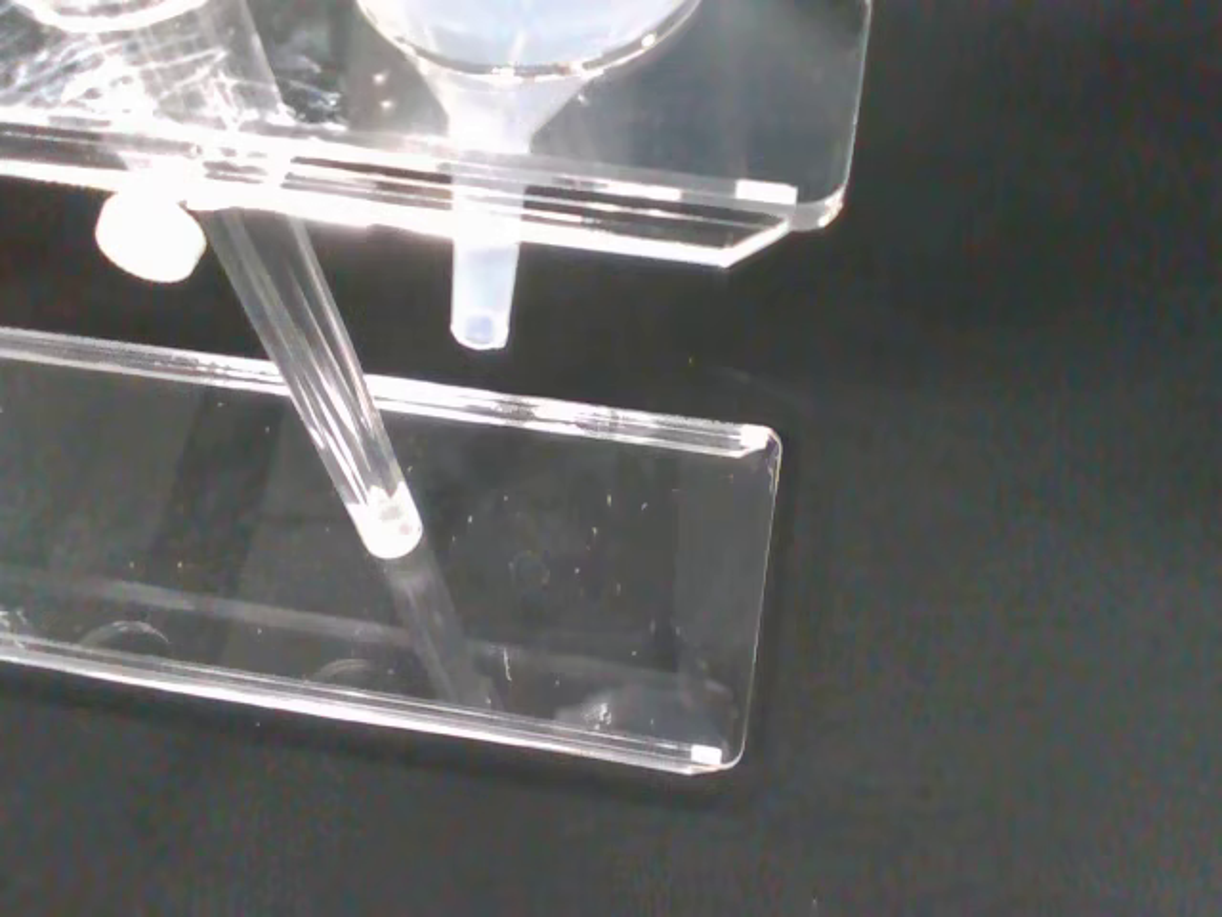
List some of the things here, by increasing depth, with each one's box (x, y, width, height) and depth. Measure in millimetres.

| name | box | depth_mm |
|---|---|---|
| clear test tube | [19, 0, 405, 560] | 142 |
| clear acrylic rack | [0, 0, 871, 774] | 312 |

